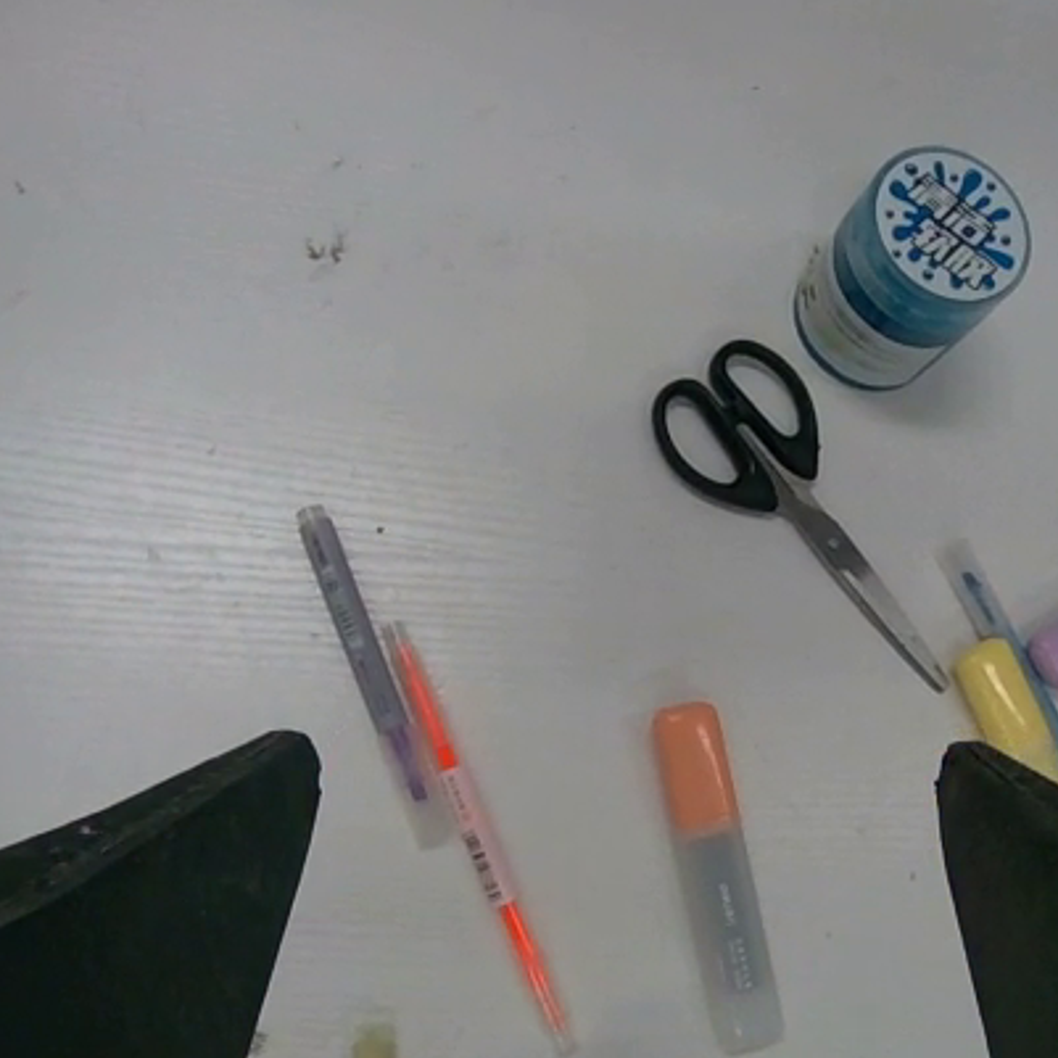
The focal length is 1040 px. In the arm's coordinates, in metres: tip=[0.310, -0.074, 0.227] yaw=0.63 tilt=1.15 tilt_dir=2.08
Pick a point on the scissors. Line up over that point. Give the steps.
Scissors: pixel (771, 463)
Where the gripper would land: (478, 837)
Error right in the image ≈ 0.103 m
Error up in the image ≈ 0.144 m
Image right, in the arm's axes = (cos(yaw), sin(yaw)) = (cos(0.63), sin(0.63)) = (0.808, 0.589)
Image up, in the arm's axes = (-sin(yaw), cos(yaw)) = (-0.589, 0.808)
Move = error right * image right + error up * image up = 0.103 * (0.808, 0.589) + 0.144 * (-0.589, 0.808) = (-0.002, 0.177) m
Goal = tip + move = (0.310, -0.074) + (-0.002, 0.177) = (0.308, 0.103) m
Distance to move = sqrt((-0.002)^2 + 0.177^2) = 0.177 m
Lined up already (within 0.02 m)? 0.177 >= 0.02, so no
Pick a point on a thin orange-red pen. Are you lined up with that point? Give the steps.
Thin orange-red pen: pixel (455, 782)
Where the gripper would land: (478, 837)
Error right in the image ≈ -0.009 m
Error up in the image ≈ 0.018 m
Image right, in the arm's axes = (cos(yaw), sin(yaw)) = (cos(0.63), sin(0.63)) = (0.808, 0.589)
Image up, in the arm's axes = (-sin(yaw), cos(yaw)) = (-0.589, 0.808)
Move = error right * image right + error up * image up = -0.009 * (0.808, 0.589) + 0.018 * (-0.589, 0.808) = (-0.018, 0.009) m
Goal = tip + move = (0.310, -0.074) + (-0.018, 0.009) = (0.292, -0.065) m
Distance to move = sqrt((-0.018)^2 + 0.009^2) = 0.02012 m
Lined up (within 0.02 m)? 0.02012 >= 0.02, so no
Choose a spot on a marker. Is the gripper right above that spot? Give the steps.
Marker: pixel (320, 536)
Where the gripper would land: (478, 837)
Error right in the image ≈ -0.058 m
Error up in the image ≈ 0.098 m
Image right, in the arm's axes = (cos(yaw), sin(yaw)) = (cos(0.63), sin(0.63)) = (0.808, 0.589)
Image up, in the arm's axes = (-sin(yaw), cos(yaw)) = (-0.589, 0.808)
Move = error right * image right + error up * image up = -0.058 * (0.808, 0.589) + 0.098 * (-0.589, 0.808) = (-0.105, 0.045) m
Goal = tip + move = (0.310, -0.074) + (-0.105, 0.045) = (0.205, -0.029) m
Distance to move = sqrt((-0.105)^2 + 0.045^2) = 0.114 m
Lined up (within 0.02 m)? 0.114 >= 0.02, so no
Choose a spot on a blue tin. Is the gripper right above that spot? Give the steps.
Blue tin: pixel (930, 246)
Where the gripper would land: (478, 837)
Error right in the image ≈ 0.138 m
Error up in the image ≈ 0.200 m
Image right, in the arm's axes = (cos(yaw), sin(yaw)) = (cos(0.63), sin(0.63)) = (0.808, 0.589)
Image up, in the arm's axes = (-sin(yaw), cos(yaw)) = (-0.589, 0.808)
Move = error right * image right + error up * image up = 0.138 * (0.808, 0.589) + 0.200 * (-0.589, 0.808) = (-0.006, 0.243) m
Goal = tip + move = (0.310, -0.074) + (-0.006, 0.243) = (0.304, 0.169) m
Distance to move = sqrt((-0.006)^2 + 0.243^2) = 0.243 m
Lined up (within 0.02 m)? 0.243 >= 0.02, so no
